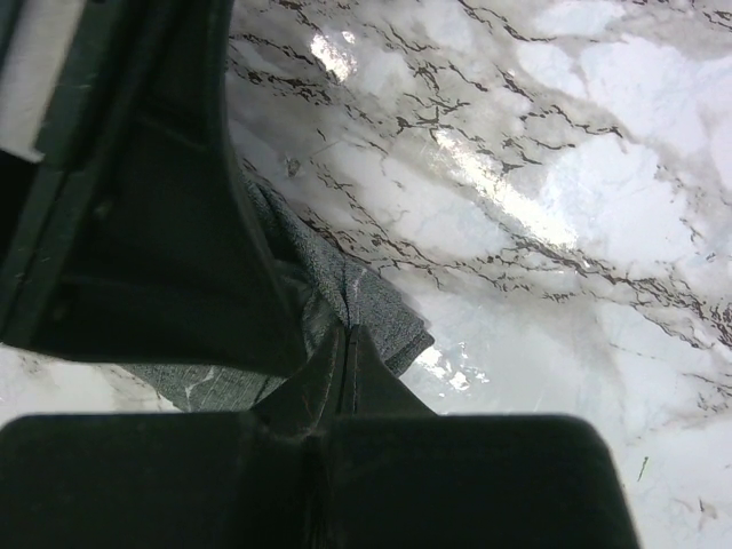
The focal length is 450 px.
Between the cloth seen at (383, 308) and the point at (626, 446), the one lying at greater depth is the point at (626, 446).
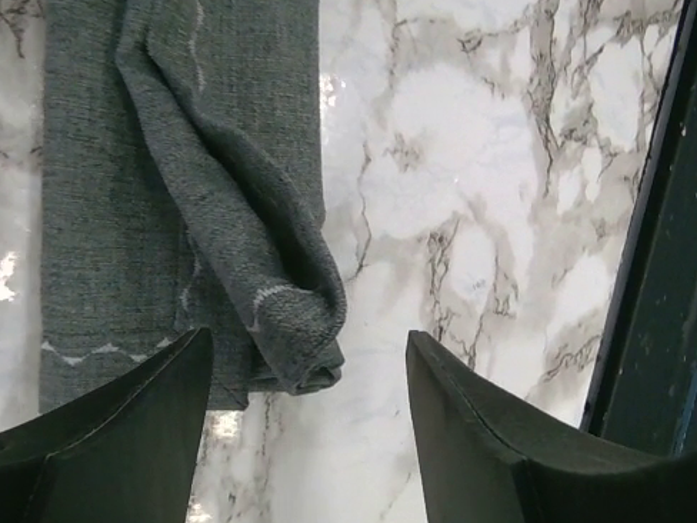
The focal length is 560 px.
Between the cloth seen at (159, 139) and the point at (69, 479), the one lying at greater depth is the cloth seen at (159, 139).
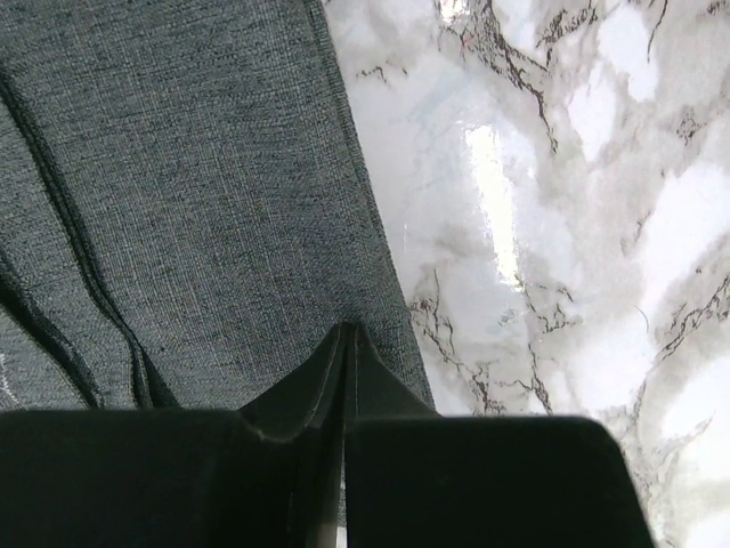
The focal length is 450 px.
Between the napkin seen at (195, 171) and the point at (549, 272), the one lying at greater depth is the point at (549, 272).
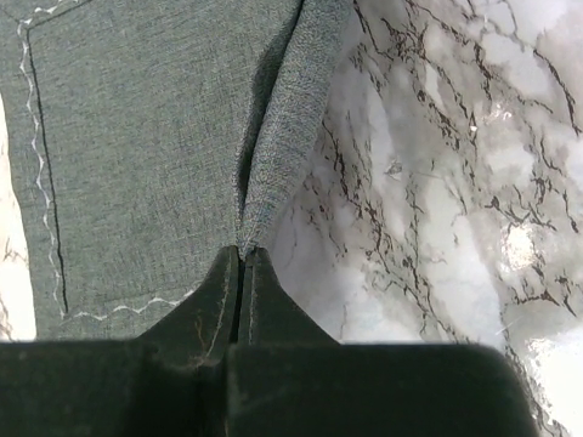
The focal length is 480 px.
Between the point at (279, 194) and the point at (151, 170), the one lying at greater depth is the point at (151, 170).
